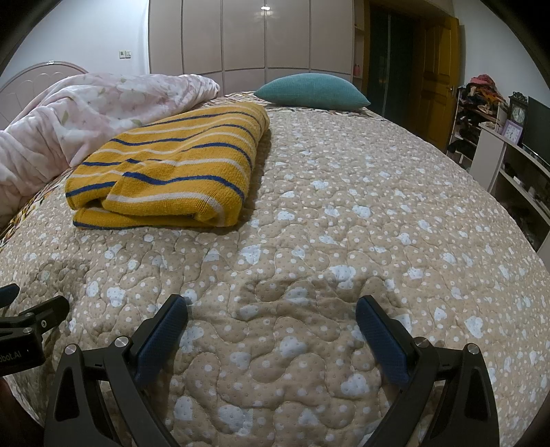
From this vantage point, how far off is the point at x=374, y=226, in m? A rough figure will do.

0.15 m

I'm trying to figure out how much farther back the point at x=230, y=347 is than the point at x=229, y=407. Any idea, in m? A rough figure will do.

0.02 m

Which is nearest the camera out of the point at x=315, y=267 and the point at x=326, y=403?

The point at x=326, y=403

Calculate the distance from the point at x=315, y=267 to the point at x=374, y=226. Use m. A rough figure will do.

0.07 m

Is the gap between the camera and the point at x=406, y=177 smaller than 0.09 m? Return a boolean.

False

